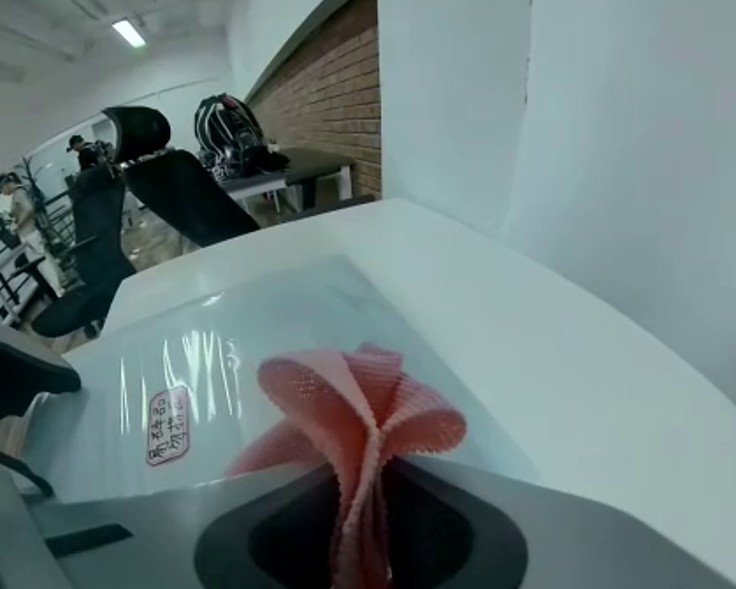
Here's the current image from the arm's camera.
Estimate depth: the sheet at x=216, y=350. Give it in centimeters.
Its depth is about 17.3 centimeters.
Which of the two, the surface at x=255, y=102 or the surface at x=306, y=247, is further from the camera?
My answer is the surface at x=255, y=102.
Along the viewing direction, how far away is the surface at x=148, y=405? Give it in centimeters.
It's 13.6 centimeters away.
How far off is the surface at x=359, y=248 from whoever took this picture? Give it in centimeters.
The surface at x=359, y=248 sits about 40.3 centimeters away.
Distance of the surface at x=262, y=148 from the lens? Give it in centimeters.
Roughly 117.4 centimeters.
Could you check if the surface at x=387, y=123 is closer to the camera than 100 centimeters?
Yes.
How far into the scene is the surface at x=187, y=127, counting from the camera? Give it in centimeters.
Roughly 335.4 centimeters from the viewpoint.
